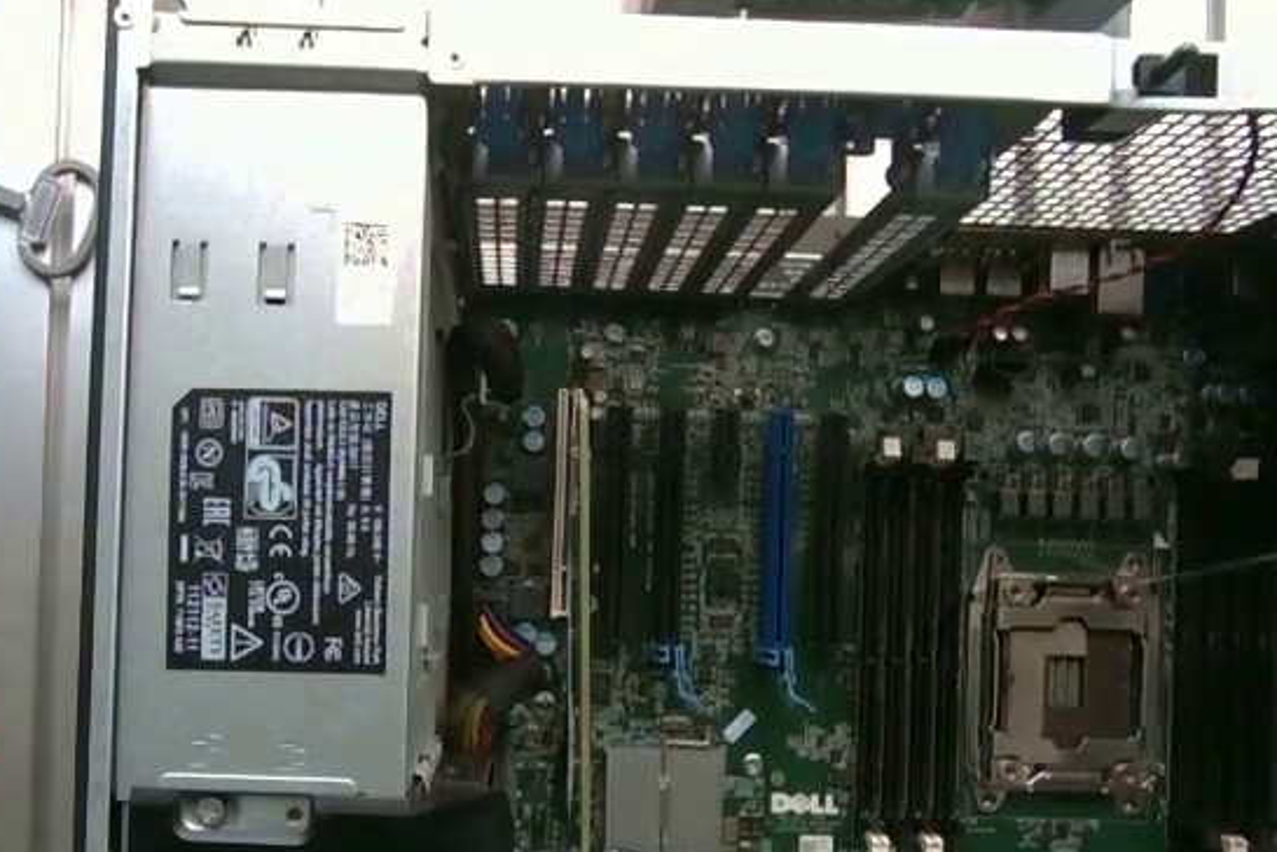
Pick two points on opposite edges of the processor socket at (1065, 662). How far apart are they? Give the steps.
True size: about 8.3 cm
Opposite edges: (1065, 576), (1065, 792)
Size in the image = 792 - 576 = 216 px
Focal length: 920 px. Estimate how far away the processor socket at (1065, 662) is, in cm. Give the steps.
Depth = focal length * true size / size in the image = 920 * 8.3 / 216 = 35.4 cm
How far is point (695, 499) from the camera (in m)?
0.358
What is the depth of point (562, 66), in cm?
20.7
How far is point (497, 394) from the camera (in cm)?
30.4
